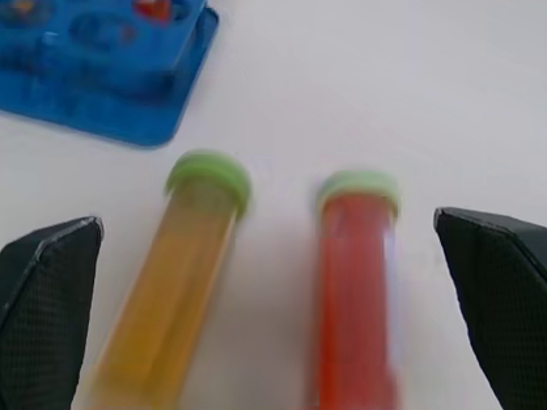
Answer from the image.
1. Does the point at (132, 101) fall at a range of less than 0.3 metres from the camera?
Yes.
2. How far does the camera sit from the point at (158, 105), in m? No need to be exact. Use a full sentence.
Seen from the camera, the point at (158, 105) lies at a depth of 0.25 metres.
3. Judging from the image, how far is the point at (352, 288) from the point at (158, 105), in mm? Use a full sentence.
Measured in 3D, the distance from the point at (352, 288) to the point at (158, 105) is 131 millimetres.
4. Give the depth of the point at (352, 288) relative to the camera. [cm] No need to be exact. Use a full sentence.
Measured from the camera, the point at (352, 288) is 18 centimetres away.
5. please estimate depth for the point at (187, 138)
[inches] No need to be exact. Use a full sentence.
The distance from the camera to the point at (187, 138) is 10 inches.
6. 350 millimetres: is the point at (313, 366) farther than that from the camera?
No.
